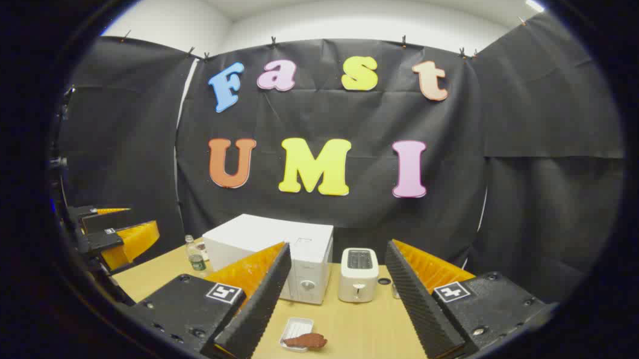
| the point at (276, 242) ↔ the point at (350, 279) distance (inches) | 10.6 |
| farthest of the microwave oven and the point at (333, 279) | point at (333, 279) |
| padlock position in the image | not in the image |
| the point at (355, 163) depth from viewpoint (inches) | 36.2 |
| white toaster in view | yes |
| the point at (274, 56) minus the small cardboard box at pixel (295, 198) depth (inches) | not in frame |
